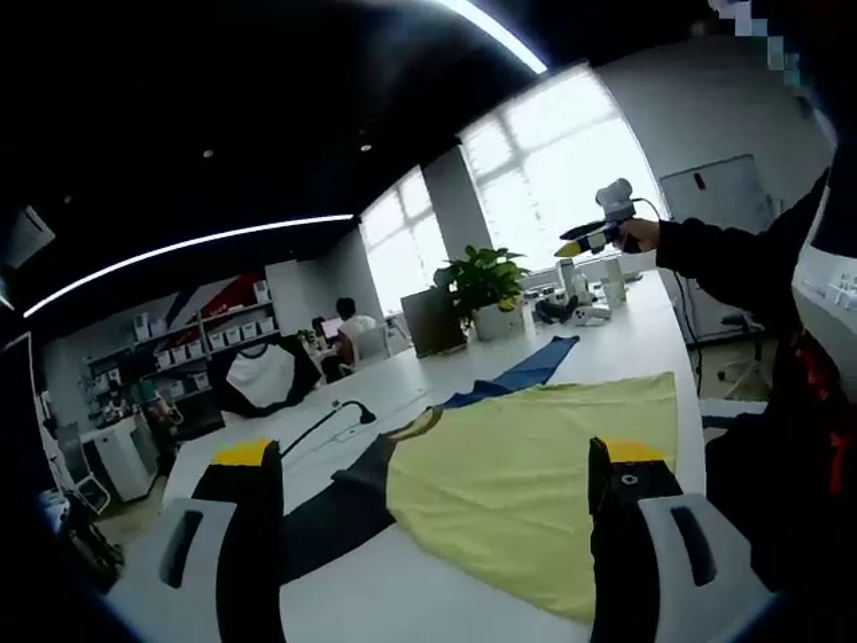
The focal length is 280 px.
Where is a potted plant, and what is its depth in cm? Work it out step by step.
Position in the image: (484, 287)
Endpoints: (457, 314), (523, 268)
Span in the image = √((523 - 457)² + (314 - 268)²) = 80 px
Physical span ≈ 31.4 cm
Distance = focal length · physical span / span in the image = 280 · 31.4 / 80 = 109.9 cm
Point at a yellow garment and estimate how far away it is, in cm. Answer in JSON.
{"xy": [486, 489], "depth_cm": 26.0}
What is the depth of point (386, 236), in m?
4.097
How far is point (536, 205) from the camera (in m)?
2.400
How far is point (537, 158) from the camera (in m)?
2.223
